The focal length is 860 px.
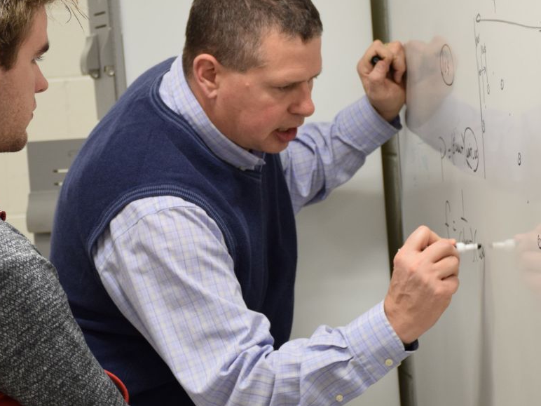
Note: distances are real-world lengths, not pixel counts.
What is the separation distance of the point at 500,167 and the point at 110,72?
3.37 ft

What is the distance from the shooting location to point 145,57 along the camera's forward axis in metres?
1.69

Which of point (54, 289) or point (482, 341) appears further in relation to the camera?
point (482, 341)

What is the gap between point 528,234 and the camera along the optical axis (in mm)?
1041

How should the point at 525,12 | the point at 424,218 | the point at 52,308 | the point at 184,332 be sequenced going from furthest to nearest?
the point at 424,218
the point at 184,332
the point at 525,12
the point at 52,308

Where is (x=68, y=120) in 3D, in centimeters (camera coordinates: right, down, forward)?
(-64, -26, 269)

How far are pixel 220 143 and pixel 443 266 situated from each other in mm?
396

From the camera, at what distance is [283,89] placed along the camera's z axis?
51.4 inches

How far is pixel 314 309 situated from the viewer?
1.71 metres

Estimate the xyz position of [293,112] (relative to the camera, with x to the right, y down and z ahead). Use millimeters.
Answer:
(36, -141, 1341)

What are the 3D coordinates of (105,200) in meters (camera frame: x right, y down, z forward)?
(-0.24, 0.00, 1.23)

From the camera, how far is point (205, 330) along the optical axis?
116 centimetres

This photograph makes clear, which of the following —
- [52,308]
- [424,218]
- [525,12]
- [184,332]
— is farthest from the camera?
[424,218]

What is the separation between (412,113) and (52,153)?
3.09 ft

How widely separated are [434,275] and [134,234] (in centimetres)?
41

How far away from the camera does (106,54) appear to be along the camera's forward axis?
185cm

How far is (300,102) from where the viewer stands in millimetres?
1331

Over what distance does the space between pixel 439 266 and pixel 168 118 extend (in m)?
0.46

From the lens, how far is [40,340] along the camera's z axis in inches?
31.2

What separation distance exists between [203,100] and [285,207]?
0.29 m

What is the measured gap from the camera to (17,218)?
8.91 ft

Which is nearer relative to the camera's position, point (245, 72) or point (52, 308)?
point (52, 308)

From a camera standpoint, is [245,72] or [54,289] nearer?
[54,289]
